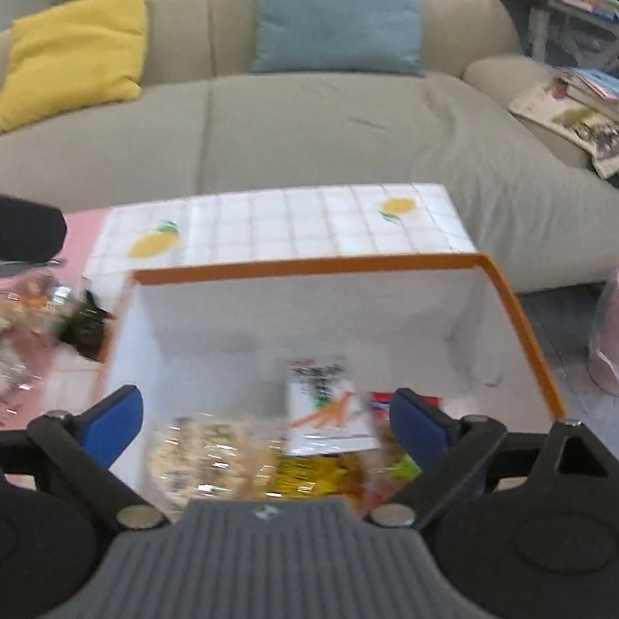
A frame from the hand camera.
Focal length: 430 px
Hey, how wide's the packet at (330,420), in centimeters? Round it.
6
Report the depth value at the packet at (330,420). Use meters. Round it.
0.31
